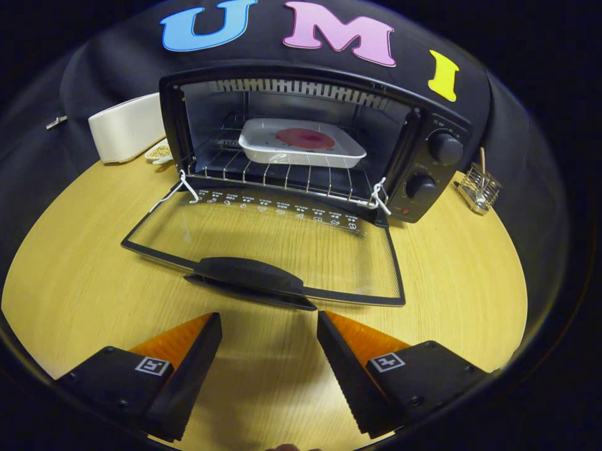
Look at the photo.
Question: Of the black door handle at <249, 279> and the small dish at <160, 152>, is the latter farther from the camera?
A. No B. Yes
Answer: B

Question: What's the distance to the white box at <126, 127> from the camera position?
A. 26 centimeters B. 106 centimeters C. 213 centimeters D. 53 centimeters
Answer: A

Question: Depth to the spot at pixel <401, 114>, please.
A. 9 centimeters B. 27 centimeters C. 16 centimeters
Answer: C

